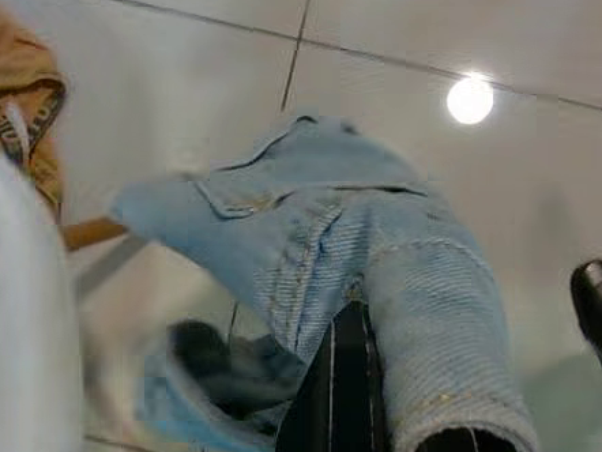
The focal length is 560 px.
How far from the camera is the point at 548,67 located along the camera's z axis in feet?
2.12

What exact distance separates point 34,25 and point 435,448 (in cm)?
76.2

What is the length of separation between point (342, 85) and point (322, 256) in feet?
1.85

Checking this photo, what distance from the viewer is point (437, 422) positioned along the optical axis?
0.07 metres

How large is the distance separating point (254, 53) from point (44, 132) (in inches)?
10.51

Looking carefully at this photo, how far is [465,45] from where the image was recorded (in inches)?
25.75

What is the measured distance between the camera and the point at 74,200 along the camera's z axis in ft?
2.24

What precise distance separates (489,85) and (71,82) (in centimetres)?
50.0

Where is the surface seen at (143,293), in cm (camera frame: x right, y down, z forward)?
(-18.8, 8.2, 68.1)

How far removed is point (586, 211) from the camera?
641mm

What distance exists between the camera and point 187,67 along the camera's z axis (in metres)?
0.68

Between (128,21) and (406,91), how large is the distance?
34.0 centimetres

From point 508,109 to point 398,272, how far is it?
2.011 feet

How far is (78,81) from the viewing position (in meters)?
0.69

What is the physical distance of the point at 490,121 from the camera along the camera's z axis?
25.66 inches

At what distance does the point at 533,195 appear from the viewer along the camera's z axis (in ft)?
2.12

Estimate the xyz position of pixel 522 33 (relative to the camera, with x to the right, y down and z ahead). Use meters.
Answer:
(0.264, -0.230, 0.648)

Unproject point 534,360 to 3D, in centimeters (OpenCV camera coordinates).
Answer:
(28.2, 16.2, 64.3)

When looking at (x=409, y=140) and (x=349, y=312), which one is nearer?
(x=349, y=312)
